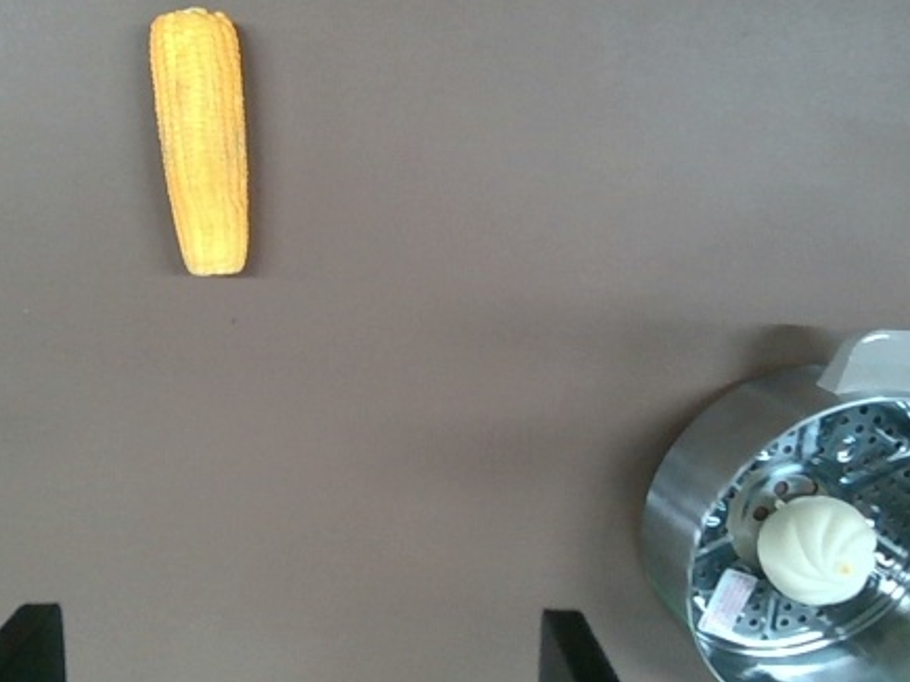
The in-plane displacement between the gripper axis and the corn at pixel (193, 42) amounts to 0.08 m left and 0.19 m up.
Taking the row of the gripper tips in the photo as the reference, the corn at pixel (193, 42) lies above it.
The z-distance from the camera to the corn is 0.45 m.
